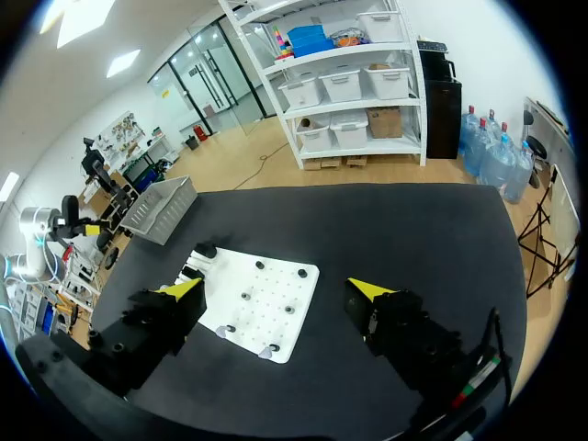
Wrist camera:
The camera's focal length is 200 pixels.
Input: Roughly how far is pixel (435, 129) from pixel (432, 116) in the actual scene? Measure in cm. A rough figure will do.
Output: ~12 centimeters
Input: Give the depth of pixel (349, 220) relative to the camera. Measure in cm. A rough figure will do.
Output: ~33 centimeters
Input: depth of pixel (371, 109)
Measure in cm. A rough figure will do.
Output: ~129 centimeters
